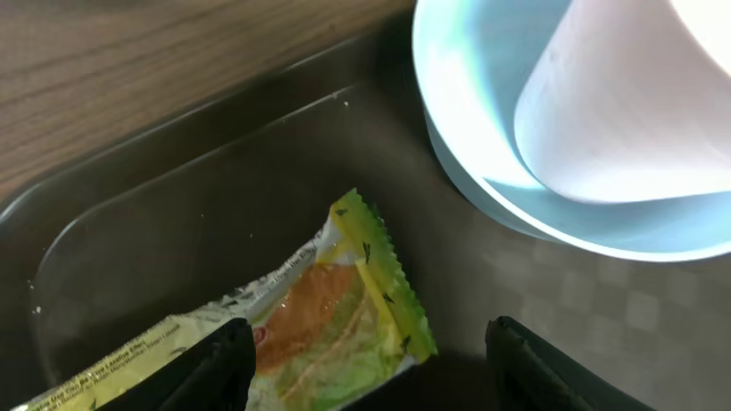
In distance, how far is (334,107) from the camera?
0.151m

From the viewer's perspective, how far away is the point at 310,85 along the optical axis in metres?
0.147

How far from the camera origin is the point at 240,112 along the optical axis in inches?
5.63

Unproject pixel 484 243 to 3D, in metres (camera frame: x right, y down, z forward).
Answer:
(0.043, 0.014, 0.138)

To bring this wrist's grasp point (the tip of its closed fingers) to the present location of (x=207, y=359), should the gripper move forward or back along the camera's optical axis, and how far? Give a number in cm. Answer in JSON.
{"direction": "back", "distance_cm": 2.1}

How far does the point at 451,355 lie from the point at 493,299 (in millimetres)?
25

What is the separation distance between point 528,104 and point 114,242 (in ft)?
0.523

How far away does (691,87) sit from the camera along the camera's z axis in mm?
63

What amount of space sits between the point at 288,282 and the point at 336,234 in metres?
0.021

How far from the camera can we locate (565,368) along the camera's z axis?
66mm

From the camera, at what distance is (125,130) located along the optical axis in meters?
0.151

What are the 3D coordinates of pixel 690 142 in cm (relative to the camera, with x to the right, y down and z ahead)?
(6.4, -1.3, 7.2)

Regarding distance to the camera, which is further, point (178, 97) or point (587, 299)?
point (178, 97)

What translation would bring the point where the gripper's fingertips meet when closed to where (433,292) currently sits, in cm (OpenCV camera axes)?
(2.4, -0.3, 3.9)

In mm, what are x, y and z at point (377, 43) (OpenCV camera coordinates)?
(4, -64, 146)

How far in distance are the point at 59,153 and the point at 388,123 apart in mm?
134

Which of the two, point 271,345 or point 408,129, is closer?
point 271,345

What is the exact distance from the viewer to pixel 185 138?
141 mm

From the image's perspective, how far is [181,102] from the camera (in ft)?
0.506

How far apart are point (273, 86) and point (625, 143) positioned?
0.380ft

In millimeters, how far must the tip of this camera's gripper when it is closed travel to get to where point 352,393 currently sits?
27

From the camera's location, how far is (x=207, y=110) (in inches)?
5.48

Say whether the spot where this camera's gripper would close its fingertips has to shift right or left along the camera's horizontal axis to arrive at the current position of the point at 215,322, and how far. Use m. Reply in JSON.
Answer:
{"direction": "left", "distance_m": 0.046}

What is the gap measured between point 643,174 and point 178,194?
0.495ft
